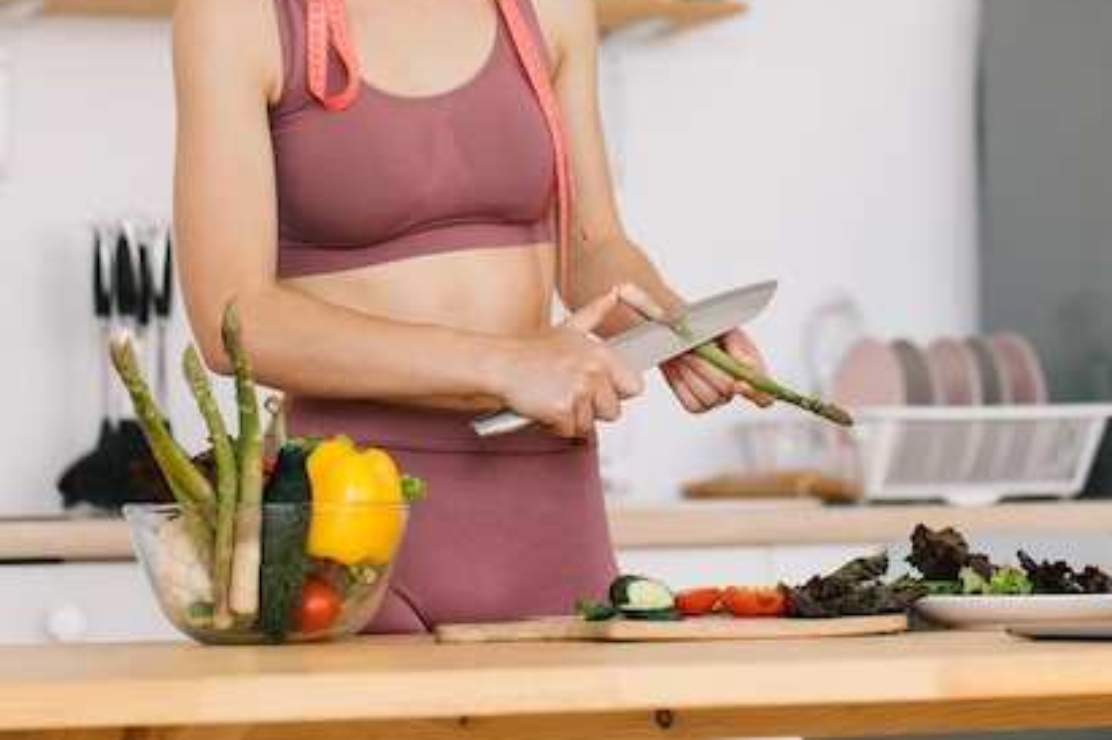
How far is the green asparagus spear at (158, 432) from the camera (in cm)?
231.0
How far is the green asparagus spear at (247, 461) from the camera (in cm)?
229.3
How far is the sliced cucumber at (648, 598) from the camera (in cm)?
241.0
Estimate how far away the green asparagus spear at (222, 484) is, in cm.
229.4
